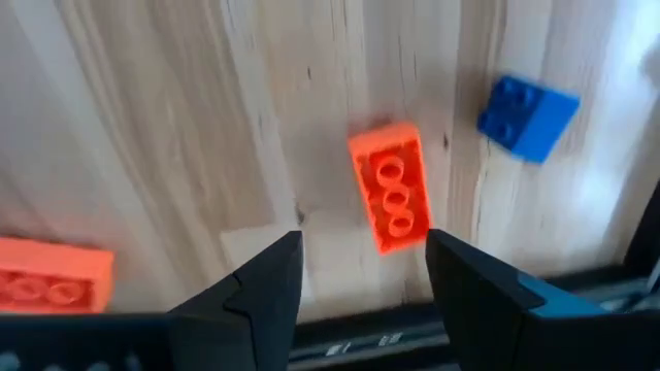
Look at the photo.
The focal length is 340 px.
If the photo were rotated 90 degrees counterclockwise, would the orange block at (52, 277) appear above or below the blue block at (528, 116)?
below

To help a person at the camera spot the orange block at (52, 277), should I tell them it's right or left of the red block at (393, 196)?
left

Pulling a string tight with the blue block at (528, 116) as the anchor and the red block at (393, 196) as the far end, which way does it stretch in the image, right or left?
left

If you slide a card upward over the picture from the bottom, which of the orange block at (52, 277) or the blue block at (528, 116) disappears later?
the blue block

